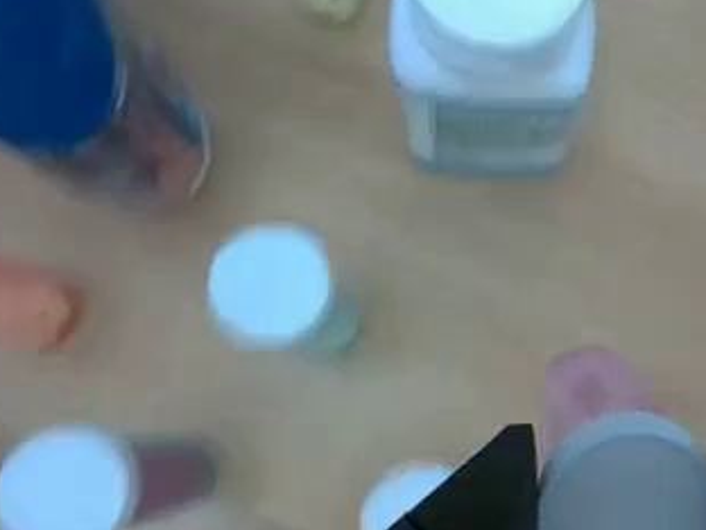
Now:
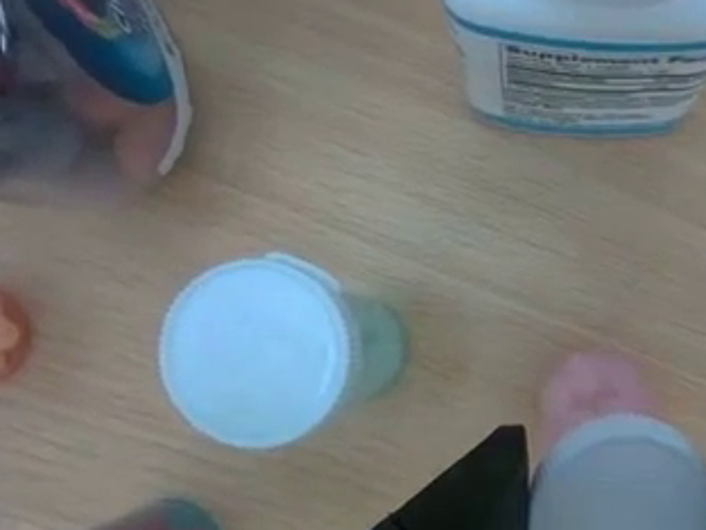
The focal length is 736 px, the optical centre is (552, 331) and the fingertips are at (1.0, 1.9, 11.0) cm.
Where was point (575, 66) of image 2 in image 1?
[479, 123]
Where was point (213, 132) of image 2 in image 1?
[225, 170]
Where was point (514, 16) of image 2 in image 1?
[437, 88]
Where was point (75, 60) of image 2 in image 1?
[155, 110]
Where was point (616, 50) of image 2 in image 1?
[502, 111]
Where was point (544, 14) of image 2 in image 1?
[455, 88]
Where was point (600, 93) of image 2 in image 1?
[496, 141]
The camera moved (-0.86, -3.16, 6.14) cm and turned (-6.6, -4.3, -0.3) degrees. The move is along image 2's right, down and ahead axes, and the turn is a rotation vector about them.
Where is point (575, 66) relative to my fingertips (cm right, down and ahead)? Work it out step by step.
Match in image 1: (479, 123)
Lens distortion: small
Corrected for the turn = (479, 123) rotated by (6.6, 4.3, 0.3) degrees = (534, 29)
Shift in x = 534 − 575 = -41 px
Pixels from centre = 534 − 552 = -18 px
Depth = (focal length × move right − pixels from centre × move ahead) ÷ shift = (736 × (-0.86) − (-18) × 6.14) ÷ (-41) = (-632.96 − (-110.52)) ÷ (-41) = -522.44 ÷ (-41) = 12.7 cm
Right of the camera = (x − centre x) × depth ÷ focal length = (575 − 552) × 12.7 ÷ 736 = 0.4 cm
Down from the camera = (y − centre y) × depth ÷ focal length = (66 − 331) × 12.7 ÷ 736 = -4.6 cm
Offset = (right, down, depth) − fingertips = (0.4, -4.6, 12.7) − (1.0, 1.9, 11.0) = (-0.6, -6.5, 1.7) cm
Is that point where the fingertips would close? no
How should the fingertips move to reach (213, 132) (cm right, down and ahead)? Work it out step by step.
Match in image 1: (225, 170)
Lens distortion: small
Corrected for the turn = (225, 170) rotated by (6.6, 4.3, 0.3) degrees = (281, 83)
Shift in x = 281 − 213 = 68 px
Pixels from centre = 281 − 552 = -271 px
Depth = (focal length × move right − pixels from centre × move ahead) ÷ shift = (736 × (-0.86) − (-271) × 6.14) ÷ 68 = (-632.96 − (-1663.94)) ÷ 68 = 1030.98 ÷ 68 = 15.2 cm
Right of the camera = (x − centre x) × depth ÷ focal length = (213 − 552) × 15.2 ÷ 736 = -7.0 cm
Down from the camera = (y − centre y) × depth ÷ focal length = (132 − 331) × 15.2 ÷ 736 = -4.1 cm
Offset = (right, down, depth) − fingertips = (-7.0, -4.1, 15.2) − (1.0, 1.9, 11.0) = (-8.0, -6.0, 4.2) cm
Is that point where the fingertips would close? no
